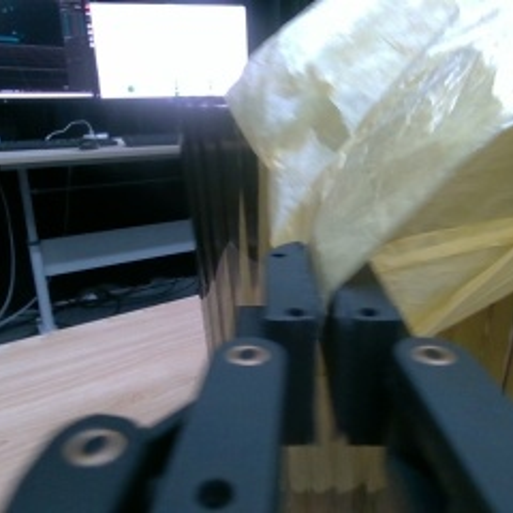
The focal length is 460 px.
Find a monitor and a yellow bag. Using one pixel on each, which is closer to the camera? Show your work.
Monitor: at (169, 48), depth ≈ 173.6 cm
Yellow bag: at (477, 133), depth ≈ 9.1 cm
Compare the depths: 9.1 < 173.6
Closer to the camera: yellow bag
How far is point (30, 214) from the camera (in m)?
1.604
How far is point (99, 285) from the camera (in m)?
2.139
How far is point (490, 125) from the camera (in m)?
0.091
